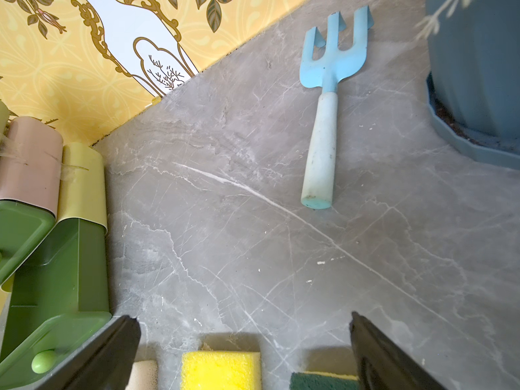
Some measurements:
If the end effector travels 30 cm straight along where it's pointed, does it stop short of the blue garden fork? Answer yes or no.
No.
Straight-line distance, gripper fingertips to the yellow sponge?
12.2 cm.
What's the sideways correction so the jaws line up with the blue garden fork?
Right by 8.3 cm.
